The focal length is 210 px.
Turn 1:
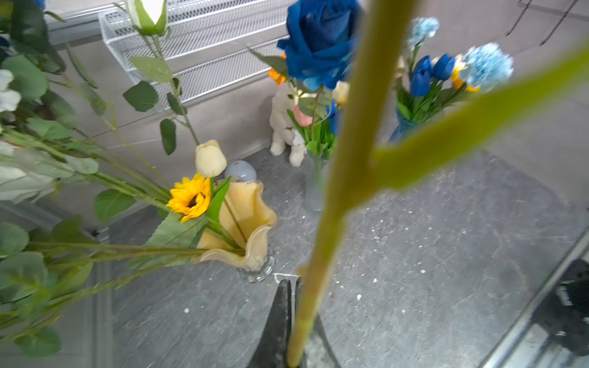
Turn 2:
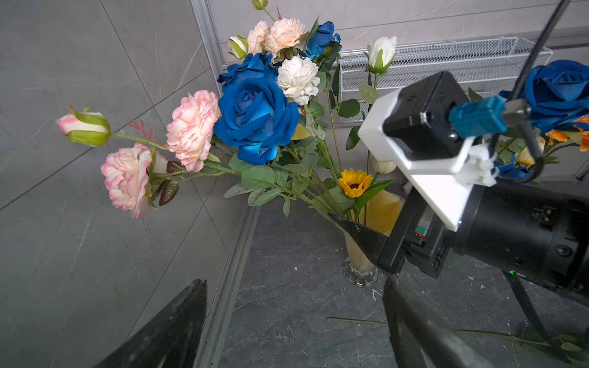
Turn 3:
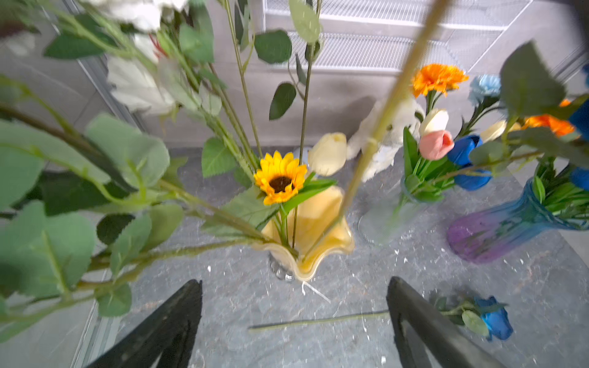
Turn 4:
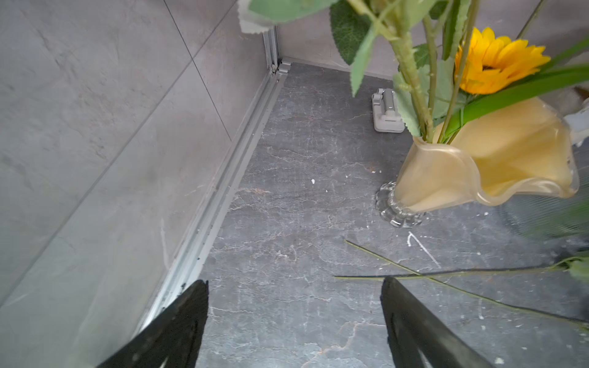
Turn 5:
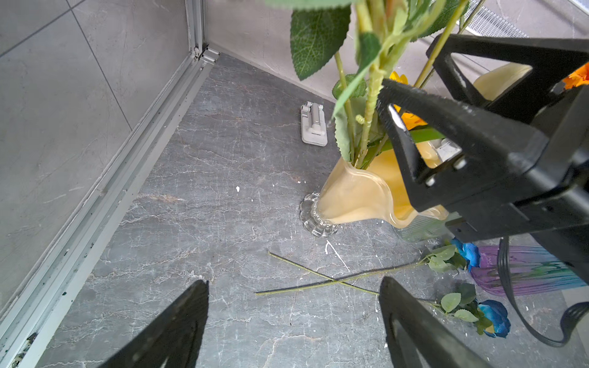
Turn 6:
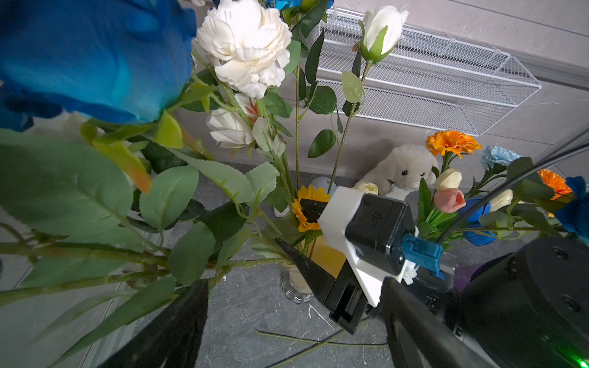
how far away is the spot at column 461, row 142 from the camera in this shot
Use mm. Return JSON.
{"result_mm": 334}
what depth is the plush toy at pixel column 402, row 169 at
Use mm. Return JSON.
{"result_mm": 525}
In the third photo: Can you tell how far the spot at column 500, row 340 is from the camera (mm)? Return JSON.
{"result_mm": 427}
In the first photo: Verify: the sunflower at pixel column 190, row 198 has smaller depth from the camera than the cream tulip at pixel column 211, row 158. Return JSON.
{"result": false}
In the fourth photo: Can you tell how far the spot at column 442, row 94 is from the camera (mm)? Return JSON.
{"result_mm": 191}
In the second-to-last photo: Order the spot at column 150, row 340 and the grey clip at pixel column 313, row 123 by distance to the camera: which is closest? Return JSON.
{"result": "spot at column 150, row 340"}
